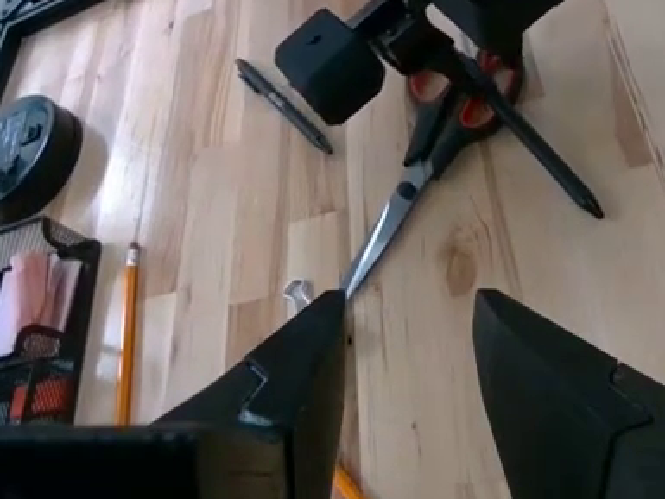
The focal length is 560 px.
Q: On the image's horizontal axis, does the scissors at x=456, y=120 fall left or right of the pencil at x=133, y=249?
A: Right.
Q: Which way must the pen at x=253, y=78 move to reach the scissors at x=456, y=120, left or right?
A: Right.
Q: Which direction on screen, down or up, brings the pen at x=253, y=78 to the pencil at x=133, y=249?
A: Down.
